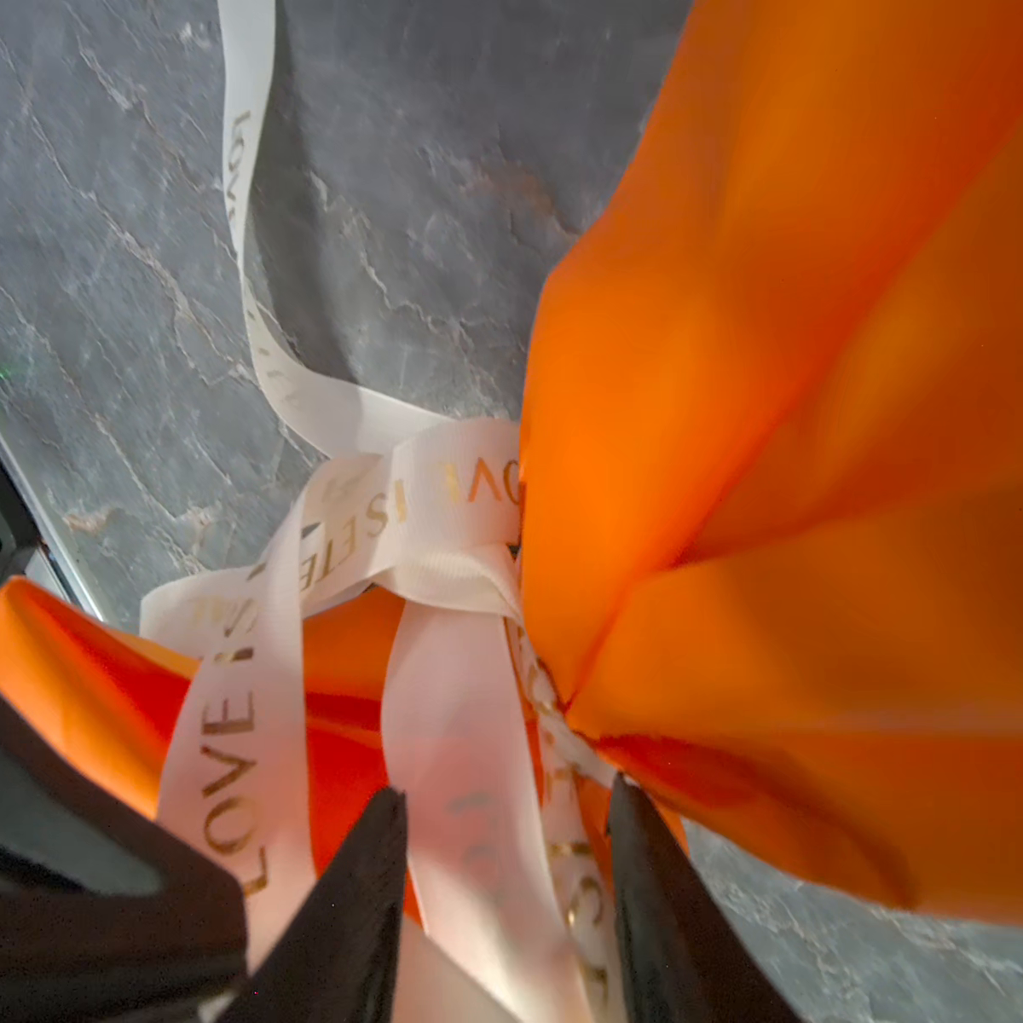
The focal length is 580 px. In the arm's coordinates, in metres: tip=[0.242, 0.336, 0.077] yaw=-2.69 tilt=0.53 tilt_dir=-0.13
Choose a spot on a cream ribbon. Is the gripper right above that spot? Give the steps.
Cream ribbon: at (228, 761)
Where the gripper would land: (502, 817)
Gap right in the picture ≈ -0.047 m
Gap up in the picture ≈ 0.004 m
Picture right, in the arm's axes = (cos(yaw), sin(yaw)) = (cos(-2.69), sin(-2.69)) = (-0.900, -0.436)
Picture up, in the arm's axes = (-sin(yaw), cos(yaw)) = (0.436, -0.900)
Move = gap right × picture right + gap up × picture up = -0.047 × (-0.900, -0.436) + 0.004 × (0.436, -0.900) = (0.044, 0.017) m
Target = tip + move = (0.242, 0.336) + (0.044, 0.017) = (0.286, 0.353) m
Length of the move = √(0.044² + 0.017²) = 0.047 m
Lined up (within 0.02 m)? 0.047 ≥ 0.02, so no
